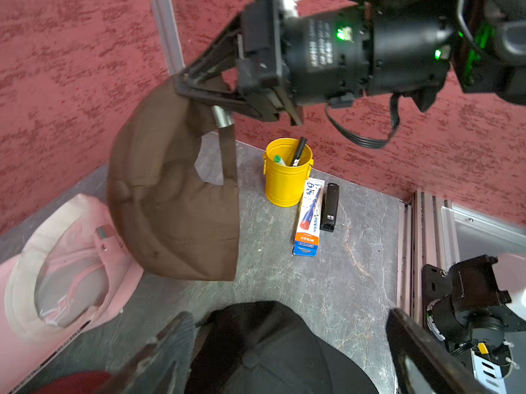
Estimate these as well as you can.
<question>Could you work out how far sideways the hand needs to shift to line up with the yellow bucket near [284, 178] (mm)? No need to be exact.</question>
<answer>11mm left</answer>
<question>In this wrist-cam shot, is the black marker near [302, 141] on the left or the right side of the fingers?</question>
<answer>right</answer>
<question>How far away from the viewer does the black marker near [302, 141] sit (mm)? No need to be exact.</question>
<answer>around 472mm</answer>
<question>What advance is still needed to bring the fingertips level with the yellow bucket (mm)? No need to be exact.</question>
<answer>around 358mm</answer>
